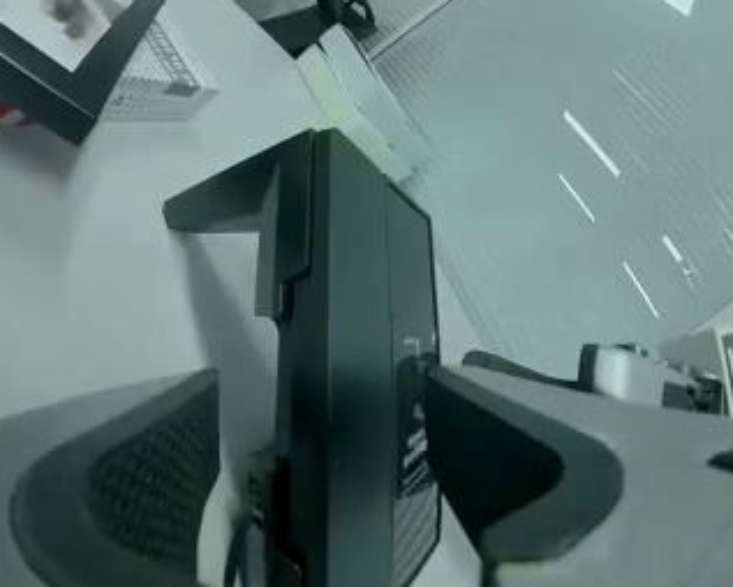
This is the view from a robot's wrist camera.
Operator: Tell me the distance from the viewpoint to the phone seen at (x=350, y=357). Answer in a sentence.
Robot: The phone seen at (x=350, y=357) sits about 108 mm away.
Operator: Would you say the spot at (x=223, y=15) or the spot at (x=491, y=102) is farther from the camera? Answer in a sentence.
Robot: I think the spot at (x=491, y=102).
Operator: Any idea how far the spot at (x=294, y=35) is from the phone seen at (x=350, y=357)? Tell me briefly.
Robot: 1053 mm
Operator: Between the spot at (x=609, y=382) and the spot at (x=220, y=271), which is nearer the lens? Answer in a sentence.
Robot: The spot at (x=609, y=382) sits closer.
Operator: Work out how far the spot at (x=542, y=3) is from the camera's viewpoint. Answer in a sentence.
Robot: I'd estimate 728 mm.
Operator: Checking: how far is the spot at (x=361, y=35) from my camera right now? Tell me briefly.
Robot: Maybe 893 mm.
